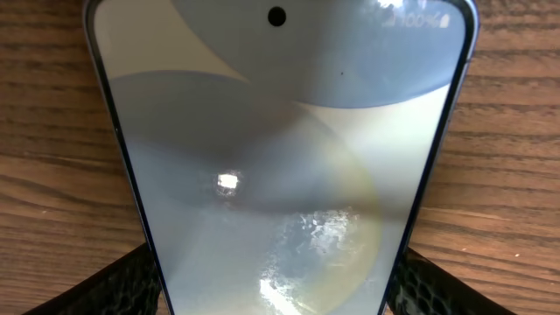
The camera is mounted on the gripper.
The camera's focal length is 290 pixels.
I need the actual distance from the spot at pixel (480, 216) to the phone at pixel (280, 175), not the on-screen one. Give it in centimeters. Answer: 7
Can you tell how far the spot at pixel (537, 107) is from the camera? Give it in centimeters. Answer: 7
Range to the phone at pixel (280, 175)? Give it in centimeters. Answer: 7
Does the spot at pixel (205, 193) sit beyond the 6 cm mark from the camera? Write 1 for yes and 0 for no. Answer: 1
